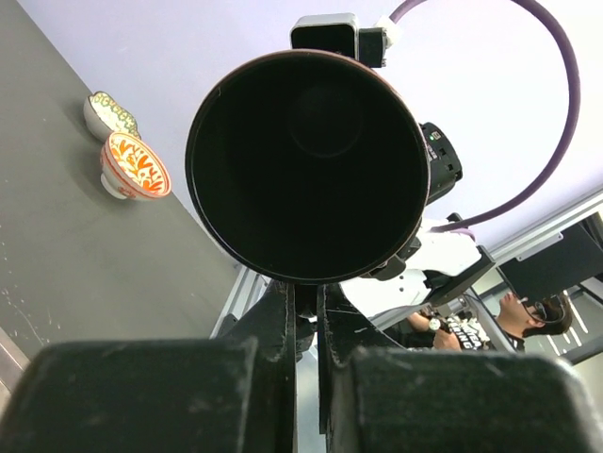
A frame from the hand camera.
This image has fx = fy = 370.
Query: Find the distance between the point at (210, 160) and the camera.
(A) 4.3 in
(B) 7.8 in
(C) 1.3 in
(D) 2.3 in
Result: A
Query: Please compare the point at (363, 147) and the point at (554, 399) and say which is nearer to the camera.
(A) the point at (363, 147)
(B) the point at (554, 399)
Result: B
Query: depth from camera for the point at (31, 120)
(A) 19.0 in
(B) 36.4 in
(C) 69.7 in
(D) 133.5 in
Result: A
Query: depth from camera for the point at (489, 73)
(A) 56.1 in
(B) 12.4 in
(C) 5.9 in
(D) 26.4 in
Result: D
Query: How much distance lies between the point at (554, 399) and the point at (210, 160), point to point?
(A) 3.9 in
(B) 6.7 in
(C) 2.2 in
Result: A
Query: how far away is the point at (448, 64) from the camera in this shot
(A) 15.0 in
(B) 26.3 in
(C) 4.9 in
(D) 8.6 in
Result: B
